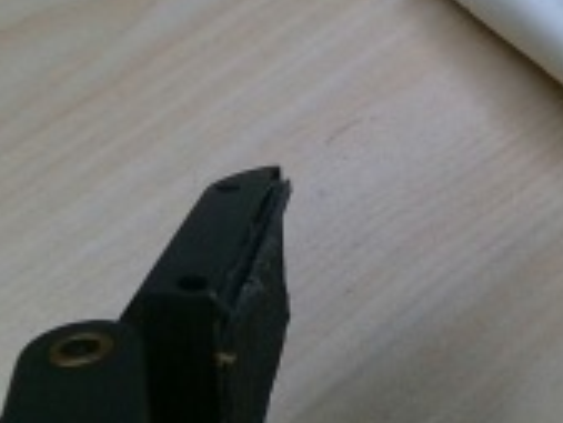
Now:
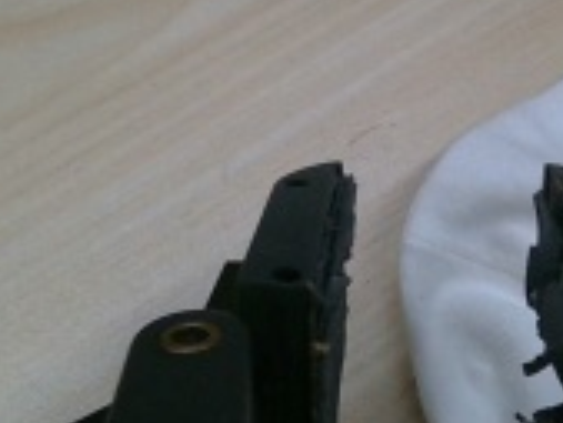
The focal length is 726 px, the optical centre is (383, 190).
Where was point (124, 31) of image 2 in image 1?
[89, 37]
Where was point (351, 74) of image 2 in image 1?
[329, 66]
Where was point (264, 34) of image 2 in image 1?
[236, 30]
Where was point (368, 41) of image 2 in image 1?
[347, 29]
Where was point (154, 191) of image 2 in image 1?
[121, 206]
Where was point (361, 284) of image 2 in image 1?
[341, 295]
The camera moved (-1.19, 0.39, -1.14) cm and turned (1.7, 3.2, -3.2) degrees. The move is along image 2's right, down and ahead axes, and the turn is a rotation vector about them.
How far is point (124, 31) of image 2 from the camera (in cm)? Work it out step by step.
Same point in image 1: (89, 37)
Lens distortion: small
With the camera's turn undone = (89, 37) rotated by (-1.7, -3.2, 3.2) degrees = (51, 38)
Shift in x = 51 - 124 = -73 px
Pixels from centre = 51 - 383 = -332 px
Depth = (focal length * move right - pixels from centre * move ahead) / shift = (726 * (-1.19) - (-332) * (-1.14)) / (-73) = (-863.94 - 378.48) / (-73) = -1242.42 / (-73) = 17.0 cm
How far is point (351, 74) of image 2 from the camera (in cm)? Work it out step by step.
Same point in image 1: (329, 66)
Lens distortion: small
With the camera's turn undone = (329, 66) rotated by (-1.7, -3.2, 3.2) degrees = (295, 83)
Shift in x = 295 - 351 = -56 px
Pixels from centre = 295 - 383 = -88 px
Depth = (focal length * move right - pixels from centre * move ahead) / shift = (726 * (-1.19) - (-88) * (-1.14)) / (-56) = (-863.94 - 100.32) / (-56) = -964.26 / (-56) = 17.2 cm
